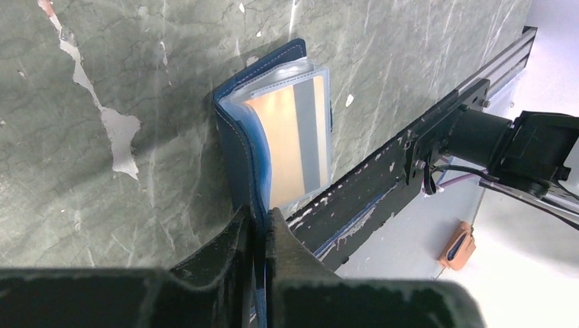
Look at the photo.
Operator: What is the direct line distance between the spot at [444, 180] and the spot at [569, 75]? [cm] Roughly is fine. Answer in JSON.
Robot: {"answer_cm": 30}
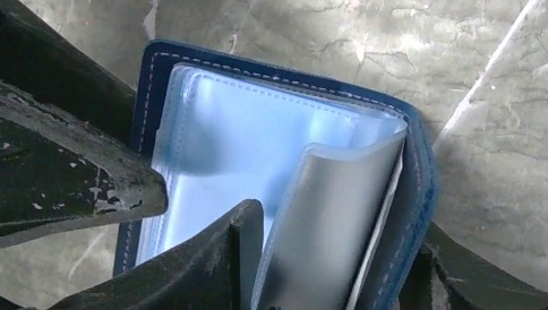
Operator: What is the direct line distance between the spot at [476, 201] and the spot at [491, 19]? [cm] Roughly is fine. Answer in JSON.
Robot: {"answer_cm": 6}
